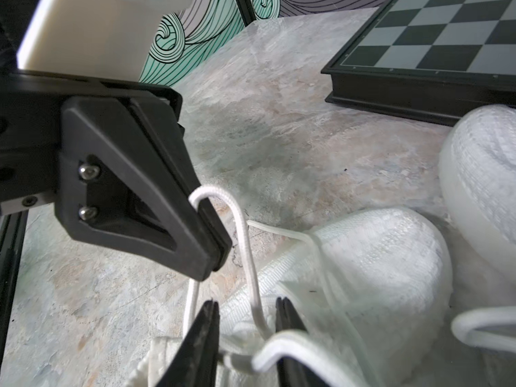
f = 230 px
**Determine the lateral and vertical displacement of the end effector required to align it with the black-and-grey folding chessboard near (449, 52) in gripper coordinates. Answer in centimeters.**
17.7cm to the right, 9.1cm up

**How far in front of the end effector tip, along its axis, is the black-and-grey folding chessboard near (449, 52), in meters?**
0.163m

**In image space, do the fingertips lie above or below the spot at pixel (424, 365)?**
above

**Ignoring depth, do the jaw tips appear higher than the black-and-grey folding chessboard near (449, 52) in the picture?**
no

